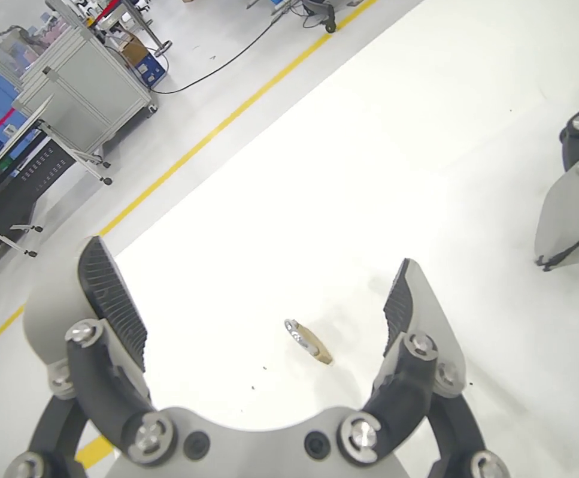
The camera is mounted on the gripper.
distance from camera to the small brass padlock near column 308, row 344: 0.25 meters
closer: the point at column 131, row 289 or the point at column 173, row 55: The point at column 131, row 289
lens-to-point at column 24, row 58 distance: 2.24 meters
far object the point at column 126, row 114 vs the point at column 320, row 149: The point at column 126, row 114
sensor-to-point at column 6, row 304 distance: 2.27 meters
the point at column 243, row 227 camera depth: 0.42 meters
